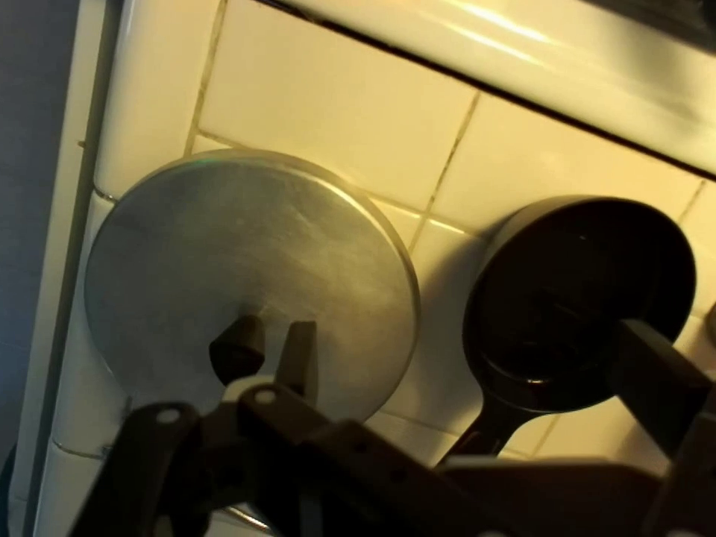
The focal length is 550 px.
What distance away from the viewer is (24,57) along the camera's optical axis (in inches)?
43.68

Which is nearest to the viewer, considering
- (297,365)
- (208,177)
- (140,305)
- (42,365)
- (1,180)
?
(297,365)

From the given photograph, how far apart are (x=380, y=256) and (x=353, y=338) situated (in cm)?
4.2

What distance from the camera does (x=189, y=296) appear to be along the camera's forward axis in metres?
0.244

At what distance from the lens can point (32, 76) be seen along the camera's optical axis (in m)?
1.123

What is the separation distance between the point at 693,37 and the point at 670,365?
0.171 meters

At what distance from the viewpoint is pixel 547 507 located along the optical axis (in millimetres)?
85

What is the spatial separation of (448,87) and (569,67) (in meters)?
0.053

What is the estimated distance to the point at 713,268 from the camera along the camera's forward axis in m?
0.261

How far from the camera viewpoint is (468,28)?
228 mm

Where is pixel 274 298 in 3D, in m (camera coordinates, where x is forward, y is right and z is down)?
(0.244, -0.037, 0.013)

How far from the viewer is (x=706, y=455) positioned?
0.287 feet

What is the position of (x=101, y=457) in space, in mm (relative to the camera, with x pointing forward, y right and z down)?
(316, -148, 109)

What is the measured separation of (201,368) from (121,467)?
0.562 feet

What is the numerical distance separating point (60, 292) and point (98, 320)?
3.33 inches

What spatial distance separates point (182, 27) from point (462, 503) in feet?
0.715

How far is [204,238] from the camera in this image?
23.3 centimetres

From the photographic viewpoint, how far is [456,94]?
234 millimetres

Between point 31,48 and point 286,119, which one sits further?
point 31,48

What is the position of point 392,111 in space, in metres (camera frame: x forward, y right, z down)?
(0.237, 0.015, -0.068)

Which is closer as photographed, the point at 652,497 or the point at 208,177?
the point at 652,497

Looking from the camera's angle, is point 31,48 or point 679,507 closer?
point 679,507

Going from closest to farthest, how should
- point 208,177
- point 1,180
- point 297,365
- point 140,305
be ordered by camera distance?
point 297,365 < point 208,177 < point 140,305 < point 1,180
